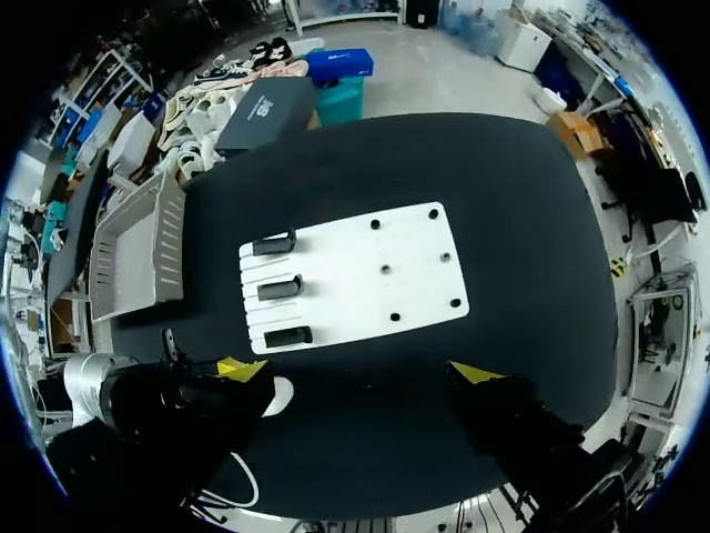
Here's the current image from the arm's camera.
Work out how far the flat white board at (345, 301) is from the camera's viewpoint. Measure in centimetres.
29.4 centimetres
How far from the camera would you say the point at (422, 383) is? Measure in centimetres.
28.2 centimetres
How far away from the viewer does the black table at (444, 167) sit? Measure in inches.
12.4 inches
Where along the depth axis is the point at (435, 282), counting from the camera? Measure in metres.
0.290 metres
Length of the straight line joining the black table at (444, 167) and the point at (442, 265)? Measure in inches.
6.3 inches
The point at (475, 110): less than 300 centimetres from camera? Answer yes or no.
yes
